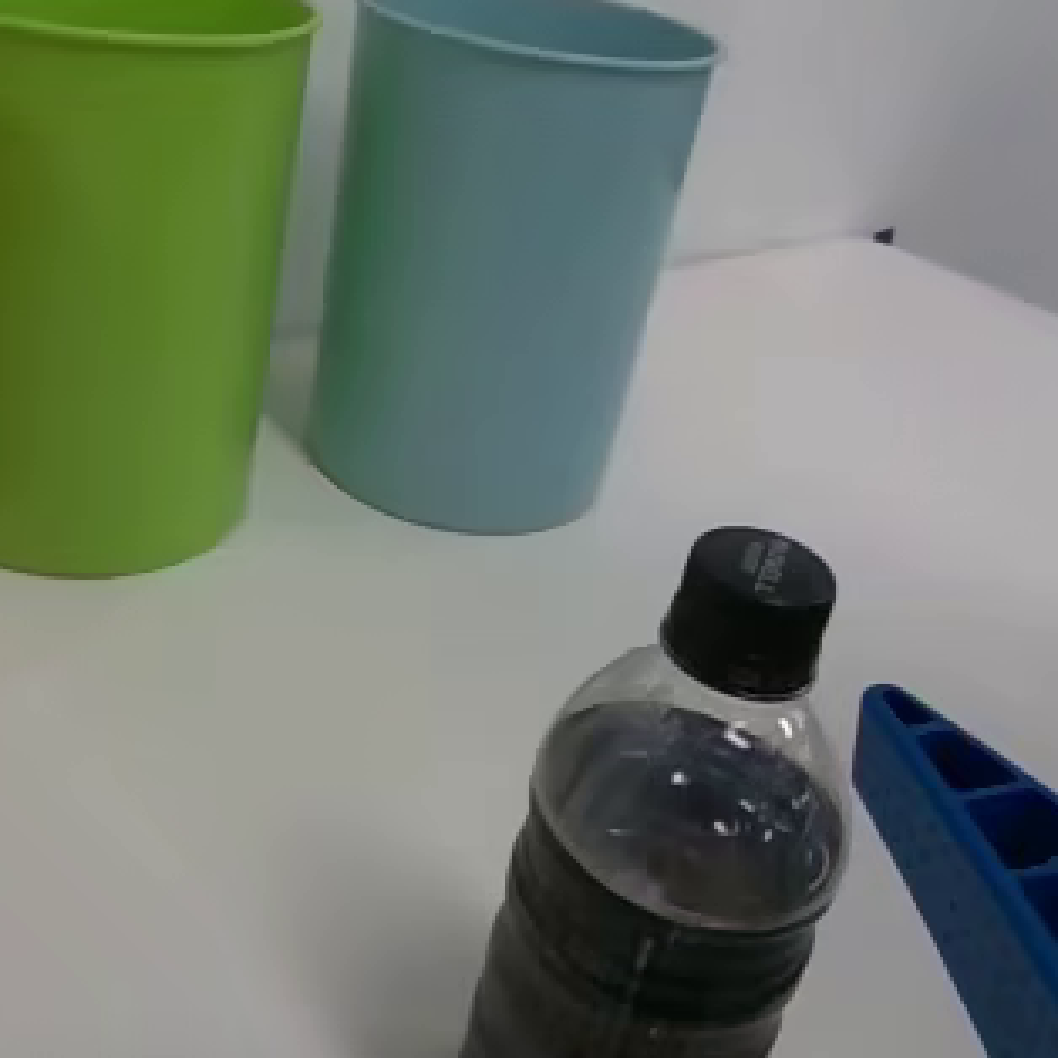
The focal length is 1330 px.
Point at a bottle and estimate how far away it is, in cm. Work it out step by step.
Pixel: (651, 918)
Opposite edges: (512, 859), (812, 937)
Span in pixels = √((812 − 512)² + (937 − 859)²) = 310 px
Physical span ≈ 6.5 cm
Distance = focal length × physical span / span in pixels = 1330 × 6.5 / 310 = 27.9 cm
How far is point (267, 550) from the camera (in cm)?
57.5
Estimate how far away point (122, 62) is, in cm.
44.0
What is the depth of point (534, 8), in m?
0.65
